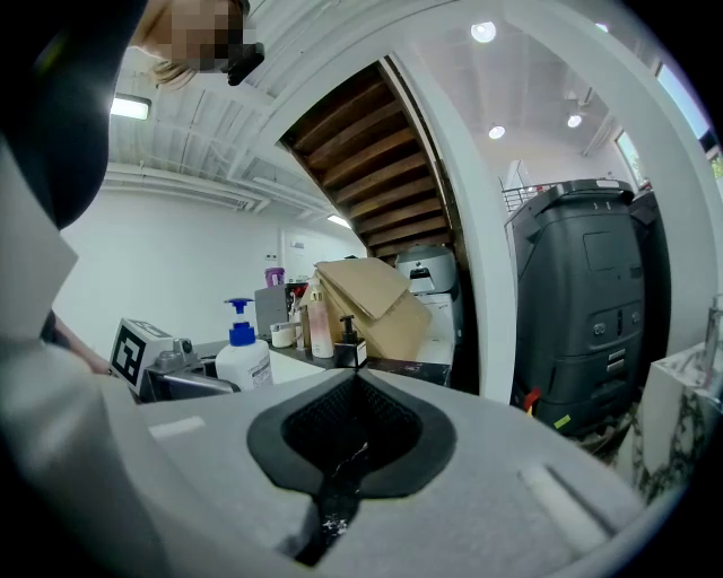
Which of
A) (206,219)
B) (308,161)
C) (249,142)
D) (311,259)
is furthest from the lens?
(311,259)

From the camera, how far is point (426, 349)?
697 mm

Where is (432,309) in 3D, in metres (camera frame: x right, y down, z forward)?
(0.413, 0.137, 0.937)

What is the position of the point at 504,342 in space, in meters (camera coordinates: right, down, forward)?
(0.464, 0.182, 0.441)

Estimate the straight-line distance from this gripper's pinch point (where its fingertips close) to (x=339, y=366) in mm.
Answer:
378

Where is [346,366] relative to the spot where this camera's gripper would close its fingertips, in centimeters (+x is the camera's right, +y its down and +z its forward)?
(-3.1, 16.2, 32.6)

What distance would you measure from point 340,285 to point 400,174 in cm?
165.1

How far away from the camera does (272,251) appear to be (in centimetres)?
268.6

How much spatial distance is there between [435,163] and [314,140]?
1392 millimetres

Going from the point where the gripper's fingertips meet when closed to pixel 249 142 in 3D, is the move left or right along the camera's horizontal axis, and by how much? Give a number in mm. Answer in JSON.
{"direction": "left", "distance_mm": 1108}

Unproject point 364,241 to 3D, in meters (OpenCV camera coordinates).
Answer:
(0.057, -0.683, 2.519)

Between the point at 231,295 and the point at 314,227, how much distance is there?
208.8cm

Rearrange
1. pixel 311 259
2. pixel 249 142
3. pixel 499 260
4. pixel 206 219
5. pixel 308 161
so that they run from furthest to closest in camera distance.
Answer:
1. pixel 311 259
2. pixel 206 219
3. pixel 308 161
4. pixel 249 142
5. pixel 499 260

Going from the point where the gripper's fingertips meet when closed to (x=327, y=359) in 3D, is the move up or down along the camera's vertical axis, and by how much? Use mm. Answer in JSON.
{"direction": "down", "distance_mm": 177}

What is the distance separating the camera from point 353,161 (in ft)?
5.202

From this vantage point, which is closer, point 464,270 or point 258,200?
point 464,270

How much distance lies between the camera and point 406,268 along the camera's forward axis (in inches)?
55.77

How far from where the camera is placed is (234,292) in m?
2.167

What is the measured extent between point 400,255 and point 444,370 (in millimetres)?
1287

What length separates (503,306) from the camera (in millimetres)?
447

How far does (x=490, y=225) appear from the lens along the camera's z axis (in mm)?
460

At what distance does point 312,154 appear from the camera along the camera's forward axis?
1.609 m

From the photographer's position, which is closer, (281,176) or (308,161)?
(308,161)

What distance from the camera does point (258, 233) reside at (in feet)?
8.185

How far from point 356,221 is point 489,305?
2173 millimetres

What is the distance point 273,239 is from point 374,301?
2805 millimetres
